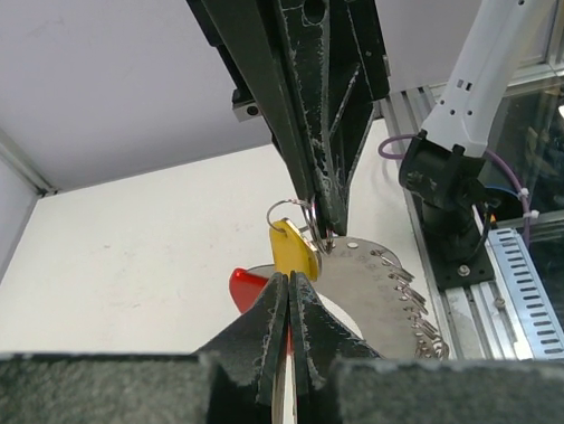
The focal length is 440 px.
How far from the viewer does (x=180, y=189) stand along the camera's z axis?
790mm

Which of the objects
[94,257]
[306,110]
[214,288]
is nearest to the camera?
[306,110]

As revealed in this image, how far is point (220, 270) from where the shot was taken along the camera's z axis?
25.54 inches

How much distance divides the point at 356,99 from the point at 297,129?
0.174 ft

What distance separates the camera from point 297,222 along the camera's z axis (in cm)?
66.5

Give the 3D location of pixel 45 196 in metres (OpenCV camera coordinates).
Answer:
(-0.498, -0.033, 0.927)

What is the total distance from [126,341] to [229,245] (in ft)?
0.66

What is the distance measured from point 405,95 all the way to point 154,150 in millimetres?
487

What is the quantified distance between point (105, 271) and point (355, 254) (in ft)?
2.08

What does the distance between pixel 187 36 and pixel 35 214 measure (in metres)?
0.47

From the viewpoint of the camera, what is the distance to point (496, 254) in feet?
1.78

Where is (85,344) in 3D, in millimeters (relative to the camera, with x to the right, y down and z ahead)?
(-286, 192, 632)

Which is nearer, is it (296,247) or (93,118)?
(296,247)

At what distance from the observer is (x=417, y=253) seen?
0.57 m

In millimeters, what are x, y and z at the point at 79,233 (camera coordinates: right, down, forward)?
(-365, 39, 794)

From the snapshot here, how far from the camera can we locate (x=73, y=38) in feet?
2.27

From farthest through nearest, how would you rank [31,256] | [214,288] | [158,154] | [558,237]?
1. [158,154]
2. [31,256]
3. [214,288]
4. [558,237]

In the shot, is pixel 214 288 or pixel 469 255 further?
pixel 214 288

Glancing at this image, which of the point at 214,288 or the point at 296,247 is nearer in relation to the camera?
the point at 296,247

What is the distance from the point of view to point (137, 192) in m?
0.82

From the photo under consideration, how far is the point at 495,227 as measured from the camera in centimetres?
56.9

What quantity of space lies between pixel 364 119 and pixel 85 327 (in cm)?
59.9

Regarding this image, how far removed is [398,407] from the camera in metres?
0.03
